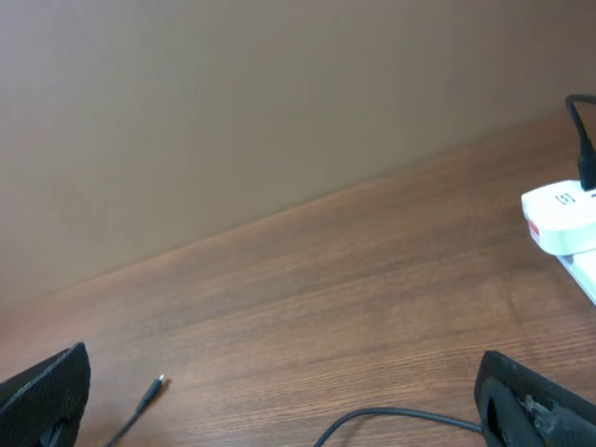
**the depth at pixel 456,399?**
26.8 cm

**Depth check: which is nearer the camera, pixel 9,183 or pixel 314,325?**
Pixel 314,325

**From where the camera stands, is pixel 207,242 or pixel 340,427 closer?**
Pixel 340,427

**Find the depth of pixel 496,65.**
52.8 cm

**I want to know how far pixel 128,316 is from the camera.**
56.2 cm

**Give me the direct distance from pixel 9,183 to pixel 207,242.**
35.4 cm

